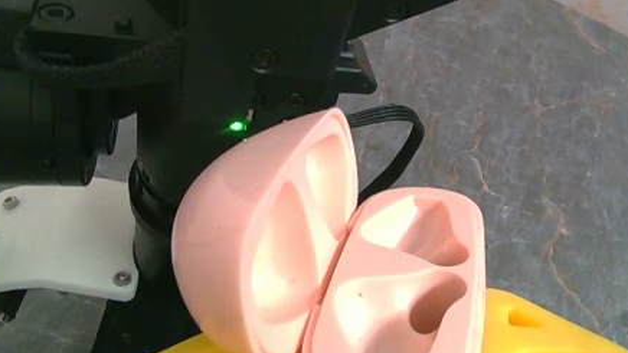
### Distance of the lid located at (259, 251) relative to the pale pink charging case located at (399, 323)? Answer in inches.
0.8 in

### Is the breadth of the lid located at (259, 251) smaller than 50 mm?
yes

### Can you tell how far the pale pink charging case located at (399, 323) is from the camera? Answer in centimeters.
7.2 cm

